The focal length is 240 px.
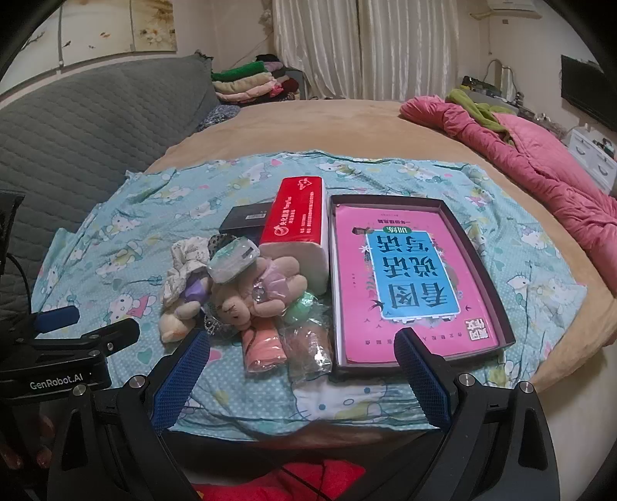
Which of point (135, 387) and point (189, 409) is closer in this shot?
point (135, 387)

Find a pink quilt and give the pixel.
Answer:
[540, 162]

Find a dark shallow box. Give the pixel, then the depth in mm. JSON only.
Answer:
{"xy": [497, 308], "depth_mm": 235}

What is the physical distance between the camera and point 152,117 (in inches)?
31.80

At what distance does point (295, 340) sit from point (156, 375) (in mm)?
175

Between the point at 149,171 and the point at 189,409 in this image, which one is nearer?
the point at 189,409

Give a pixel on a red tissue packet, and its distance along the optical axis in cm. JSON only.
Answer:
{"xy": [297, 219], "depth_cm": 28.4}

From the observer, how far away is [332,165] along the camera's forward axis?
588 millimetres

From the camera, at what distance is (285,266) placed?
10.09 inches

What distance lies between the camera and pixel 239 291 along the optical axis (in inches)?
9.73

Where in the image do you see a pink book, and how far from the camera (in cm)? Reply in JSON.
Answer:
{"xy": [405, 277], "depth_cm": 30.9}

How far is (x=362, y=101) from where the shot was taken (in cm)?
141.4

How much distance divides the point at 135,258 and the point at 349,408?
0.459 meters

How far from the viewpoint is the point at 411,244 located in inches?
13.94

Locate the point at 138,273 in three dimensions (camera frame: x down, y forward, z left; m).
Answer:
(0.018, 0.351, 0.297)

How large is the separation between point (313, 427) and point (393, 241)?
0.956ft

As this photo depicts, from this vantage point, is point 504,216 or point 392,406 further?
point 504,216

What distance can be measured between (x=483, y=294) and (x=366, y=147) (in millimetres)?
587

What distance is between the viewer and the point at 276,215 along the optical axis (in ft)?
0.975

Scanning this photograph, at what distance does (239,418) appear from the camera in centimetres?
21.0

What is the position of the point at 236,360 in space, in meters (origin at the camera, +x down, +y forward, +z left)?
(0.109, 0.247, 0.077)
